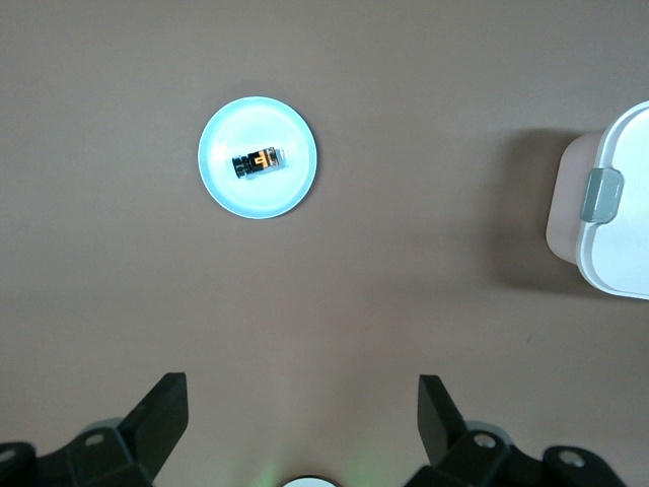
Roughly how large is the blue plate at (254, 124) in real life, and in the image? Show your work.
Physical size ≈ 18.6 cm
Edge pixels: (257, 96), (257, 218)
Size in pixels = 218 - 96 = 122 px
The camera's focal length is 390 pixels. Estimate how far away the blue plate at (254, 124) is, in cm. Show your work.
Depth = focal length × physical size / size in pixels = 390 × 18.6 / 122 = 59.5 cm
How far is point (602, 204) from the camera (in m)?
0.466
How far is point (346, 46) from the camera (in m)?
0.593
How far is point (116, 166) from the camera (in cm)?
63.5
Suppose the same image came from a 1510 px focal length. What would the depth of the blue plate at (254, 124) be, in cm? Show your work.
Depth = focal length × physical size / size in pixels = 1510 × 18.6 / 122 = 230.2 cm
